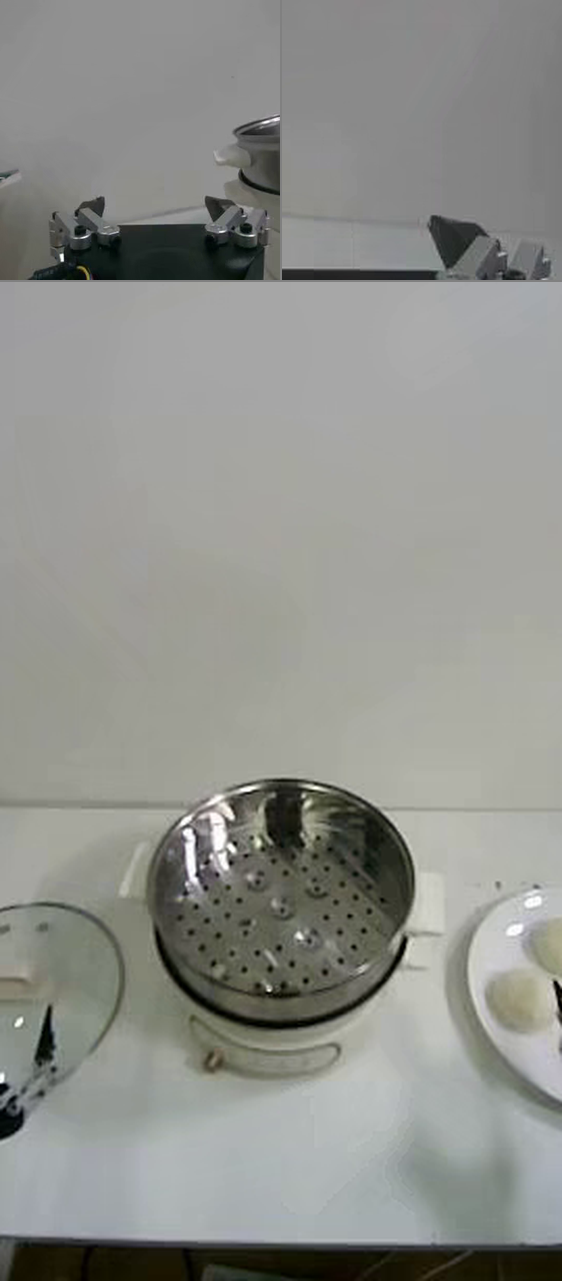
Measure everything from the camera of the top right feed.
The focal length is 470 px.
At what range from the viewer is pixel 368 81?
0.59 m

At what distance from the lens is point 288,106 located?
592 mm

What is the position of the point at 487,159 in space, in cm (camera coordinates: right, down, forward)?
(7.6, 2.3, 61.1)

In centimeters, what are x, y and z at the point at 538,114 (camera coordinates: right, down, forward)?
(13.2, -3.1, 59.7)

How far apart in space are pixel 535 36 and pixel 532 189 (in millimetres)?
184

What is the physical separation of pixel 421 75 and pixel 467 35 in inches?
2.80

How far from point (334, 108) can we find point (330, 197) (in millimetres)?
119

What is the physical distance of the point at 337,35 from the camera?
57.4cm

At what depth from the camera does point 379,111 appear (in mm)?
595

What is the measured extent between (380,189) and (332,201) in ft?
0.22

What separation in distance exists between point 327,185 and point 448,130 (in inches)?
6.75

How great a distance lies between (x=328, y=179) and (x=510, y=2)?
310mm

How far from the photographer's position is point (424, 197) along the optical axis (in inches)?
24.50

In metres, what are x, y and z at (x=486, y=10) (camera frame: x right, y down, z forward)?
(0.072, -0.150, 0.568)

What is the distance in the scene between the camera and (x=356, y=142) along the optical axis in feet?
1.98

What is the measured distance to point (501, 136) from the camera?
0.60 m

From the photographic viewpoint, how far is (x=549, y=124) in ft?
1.97

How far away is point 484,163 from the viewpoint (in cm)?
61.3
